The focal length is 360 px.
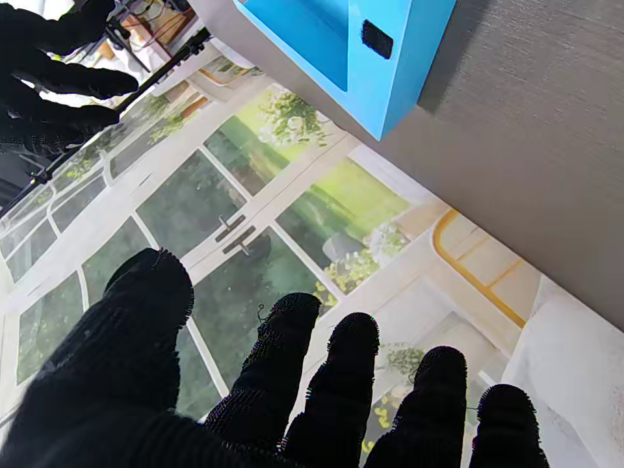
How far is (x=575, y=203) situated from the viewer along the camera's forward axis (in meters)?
0.308

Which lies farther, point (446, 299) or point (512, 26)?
point (446, 299)

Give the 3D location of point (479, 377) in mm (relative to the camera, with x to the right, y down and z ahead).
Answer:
(192, 164, 403)

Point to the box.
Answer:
[377, 62]

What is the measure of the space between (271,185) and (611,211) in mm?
475

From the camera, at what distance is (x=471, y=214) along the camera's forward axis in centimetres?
48.8

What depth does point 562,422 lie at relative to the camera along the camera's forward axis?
0.365 m

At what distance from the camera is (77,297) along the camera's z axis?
0.646m

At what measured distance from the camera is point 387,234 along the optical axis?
522 mm

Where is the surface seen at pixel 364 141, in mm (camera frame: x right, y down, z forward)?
(89, -157, 615)

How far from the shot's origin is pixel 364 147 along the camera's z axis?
2.012 ft

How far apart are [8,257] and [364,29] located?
0.909 m

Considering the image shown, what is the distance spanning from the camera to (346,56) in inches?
15.04

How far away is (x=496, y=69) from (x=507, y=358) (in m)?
0.312

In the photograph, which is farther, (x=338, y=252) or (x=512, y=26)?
(x=338, y=252)

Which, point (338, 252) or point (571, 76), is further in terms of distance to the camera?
point (338, 252)

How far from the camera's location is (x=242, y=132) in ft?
2.390

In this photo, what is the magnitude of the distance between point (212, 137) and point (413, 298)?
529 mm
